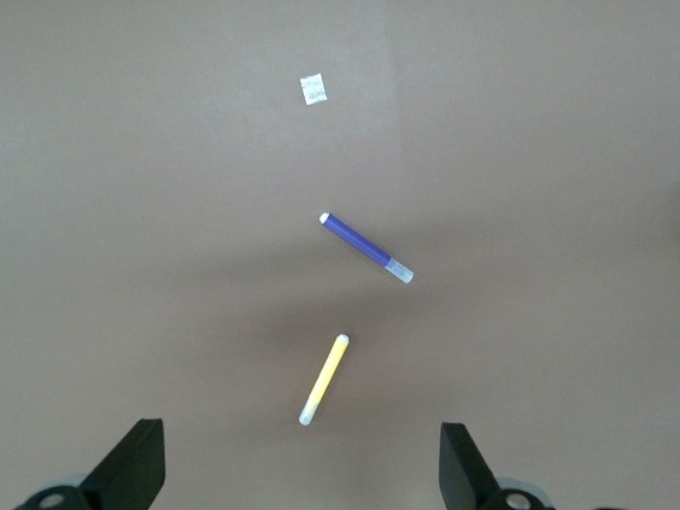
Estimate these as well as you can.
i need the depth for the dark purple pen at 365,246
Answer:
56.0 centimeters.
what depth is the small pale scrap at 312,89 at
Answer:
52.5 centimeters.
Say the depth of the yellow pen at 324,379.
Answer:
59.1 centimeters.
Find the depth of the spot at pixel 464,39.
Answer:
51.6 centimeters.
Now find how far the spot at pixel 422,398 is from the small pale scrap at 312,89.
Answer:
40.9 centimeters.
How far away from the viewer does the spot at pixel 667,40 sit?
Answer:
52.0 centimeters.
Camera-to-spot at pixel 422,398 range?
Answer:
61.3 centimeters.
